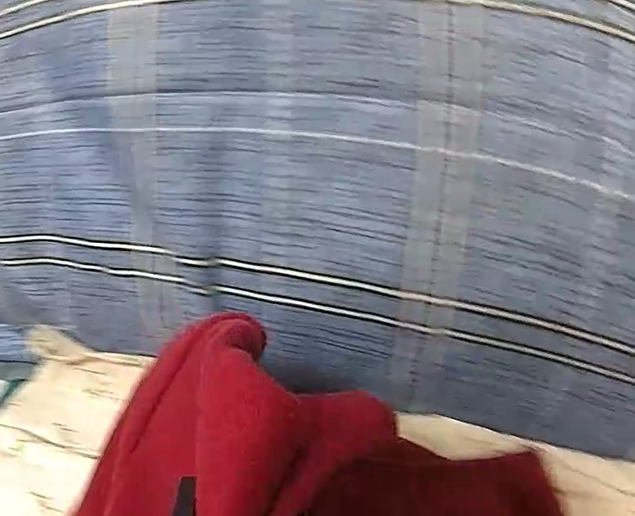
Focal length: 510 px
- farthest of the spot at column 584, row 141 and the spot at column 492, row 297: The spot at column 492, row 297.
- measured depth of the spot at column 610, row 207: 7.6 in.
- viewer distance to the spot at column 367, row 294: 9.4 in.
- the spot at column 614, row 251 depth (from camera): 7.7 in.
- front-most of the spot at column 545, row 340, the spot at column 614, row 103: The spot at column 614, row 103.
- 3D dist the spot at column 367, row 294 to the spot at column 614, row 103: 5.8 in.
